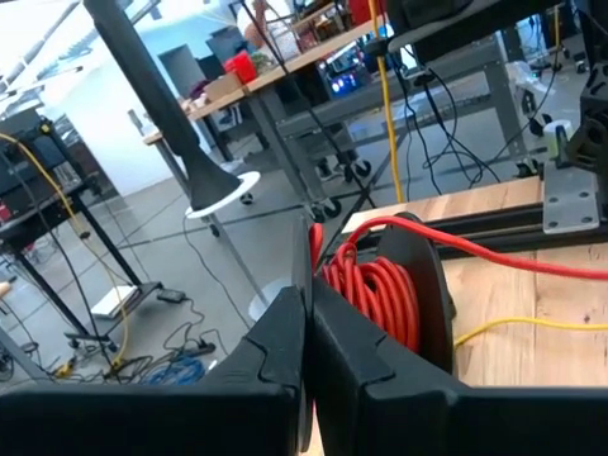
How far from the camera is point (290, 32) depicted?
7.598 ft

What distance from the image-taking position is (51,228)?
2.344 m

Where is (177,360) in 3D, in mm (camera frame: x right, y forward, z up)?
(-649, 2048, -680)

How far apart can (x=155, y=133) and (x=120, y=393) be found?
325.3 centimetres

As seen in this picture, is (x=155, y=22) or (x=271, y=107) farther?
(x=155, y=22)

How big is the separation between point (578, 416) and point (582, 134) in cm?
45.9

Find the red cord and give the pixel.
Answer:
(313, 253)

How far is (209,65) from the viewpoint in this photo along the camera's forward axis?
4424 millimetres

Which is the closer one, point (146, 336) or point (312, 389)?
point (312, 389)

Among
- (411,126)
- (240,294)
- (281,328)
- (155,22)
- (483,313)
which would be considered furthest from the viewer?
(155,22)

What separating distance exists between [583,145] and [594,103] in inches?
1.88

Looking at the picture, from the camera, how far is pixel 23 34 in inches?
201.21

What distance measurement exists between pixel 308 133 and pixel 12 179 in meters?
1.749

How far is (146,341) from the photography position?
238.8 centimetres

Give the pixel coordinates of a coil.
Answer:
(370, 290)

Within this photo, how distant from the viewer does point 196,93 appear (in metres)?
2.842

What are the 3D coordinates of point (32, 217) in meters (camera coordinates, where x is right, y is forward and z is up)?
(-1.586, 2.254, 0.063)

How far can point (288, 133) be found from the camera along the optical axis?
247.8 cm

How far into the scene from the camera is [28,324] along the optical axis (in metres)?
3.370
